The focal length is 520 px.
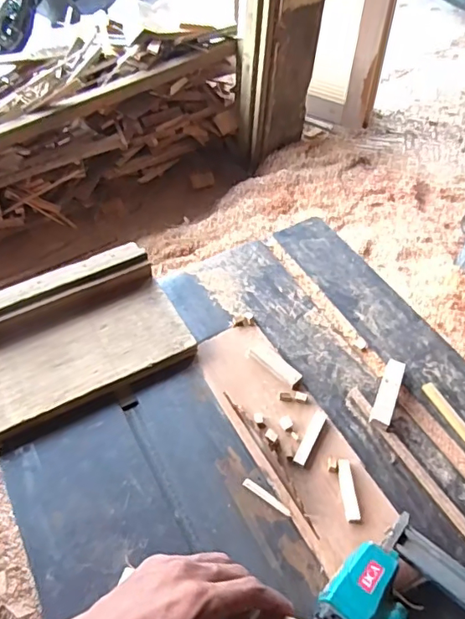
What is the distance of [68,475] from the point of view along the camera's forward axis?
728 millimetres

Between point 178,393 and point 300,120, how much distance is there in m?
1.917

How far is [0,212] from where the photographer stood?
188.4cm

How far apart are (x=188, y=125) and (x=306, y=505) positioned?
1.930 metres

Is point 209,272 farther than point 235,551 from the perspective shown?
Yes

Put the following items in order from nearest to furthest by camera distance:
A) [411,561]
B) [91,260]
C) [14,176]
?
[411,561], [91,260], [14,176]

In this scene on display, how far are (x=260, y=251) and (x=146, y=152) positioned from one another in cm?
136.0

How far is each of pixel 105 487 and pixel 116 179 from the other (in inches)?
65.36

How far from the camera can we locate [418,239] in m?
2.024

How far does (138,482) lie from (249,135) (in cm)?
186.3

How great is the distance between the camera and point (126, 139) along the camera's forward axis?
2084mm

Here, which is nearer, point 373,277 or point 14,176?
point 373,277

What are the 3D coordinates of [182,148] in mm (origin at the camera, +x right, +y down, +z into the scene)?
(-222, -709, 2291)

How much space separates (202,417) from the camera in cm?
79.0

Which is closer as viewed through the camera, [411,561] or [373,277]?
[411,561]

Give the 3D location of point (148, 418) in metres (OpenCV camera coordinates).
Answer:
(-0.129, 0.167, 0.790)

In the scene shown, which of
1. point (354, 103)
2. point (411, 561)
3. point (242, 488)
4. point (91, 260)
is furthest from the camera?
point (354, 103)

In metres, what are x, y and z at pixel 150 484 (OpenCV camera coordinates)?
(-0.116, 0.248, 0.726)

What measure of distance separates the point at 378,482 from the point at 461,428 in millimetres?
157

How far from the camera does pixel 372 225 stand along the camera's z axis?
6.782ft

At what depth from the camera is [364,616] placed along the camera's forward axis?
572 millimetres

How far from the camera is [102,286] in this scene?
900 millimetres

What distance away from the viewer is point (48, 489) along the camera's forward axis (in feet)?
2.338
